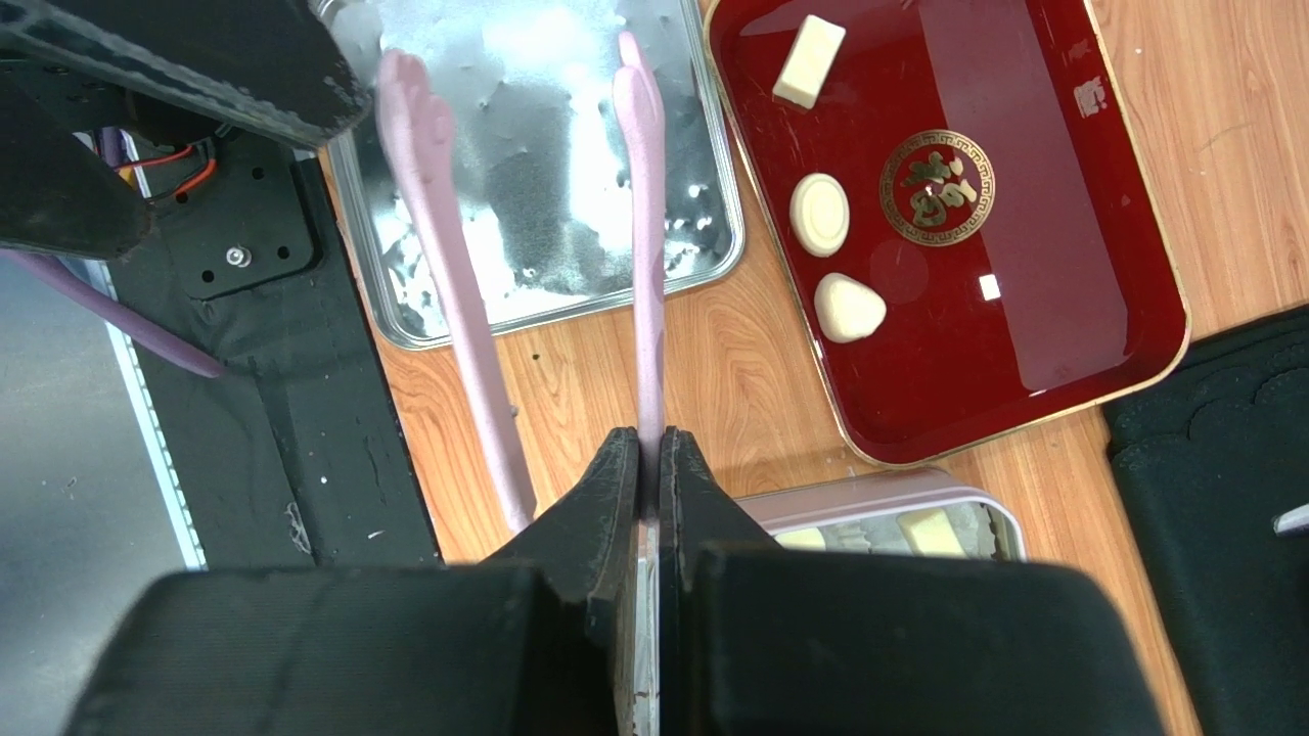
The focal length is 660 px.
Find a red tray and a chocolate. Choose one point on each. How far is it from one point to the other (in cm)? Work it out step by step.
Red tray: at (1045, 230), depth ≈ 31.4 cm
Chocolate: at (819, 214), depth ≈ 30.4 cm
Offset across the image ≈ 11.2 cm
Depth offset = 31.4 − 30.4 = 1.0 cm
Total distance = √(offset across the image² + depth offset²) = √(11.2² + 1.0²) = 11.2 cm
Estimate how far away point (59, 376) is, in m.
0.334
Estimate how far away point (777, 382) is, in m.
0.326
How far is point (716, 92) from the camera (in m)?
0.315
